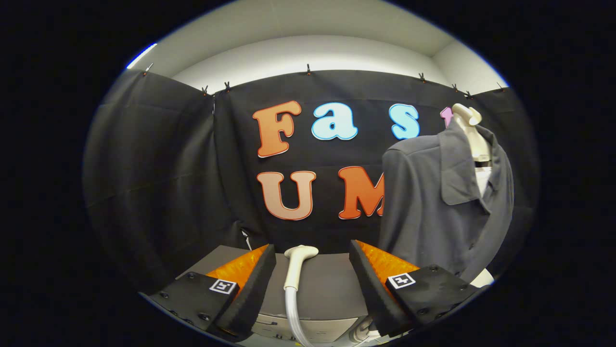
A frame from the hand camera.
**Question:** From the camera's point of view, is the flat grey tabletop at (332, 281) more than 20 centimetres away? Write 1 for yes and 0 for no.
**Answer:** 1

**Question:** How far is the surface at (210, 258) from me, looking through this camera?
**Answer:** about 43.6 centimetres

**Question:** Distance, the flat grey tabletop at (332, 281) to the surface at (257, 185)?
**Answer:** about 78.8 centimetres

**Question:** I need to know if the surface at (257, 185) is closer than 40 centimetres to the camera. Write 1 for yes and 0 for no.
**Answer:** 0

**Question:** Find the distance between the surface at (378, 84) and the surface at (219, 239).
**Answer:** about 156.0 centimetres

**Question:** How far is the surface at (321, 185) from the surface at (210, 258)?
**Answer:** about 71.3 centimetres

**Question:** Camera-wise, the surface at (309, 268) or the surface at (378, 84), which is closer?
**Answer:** the surface at (309, 268)

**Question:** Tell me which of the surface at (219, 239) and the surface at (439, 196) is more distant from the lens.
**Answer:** the surface at (219, 239)

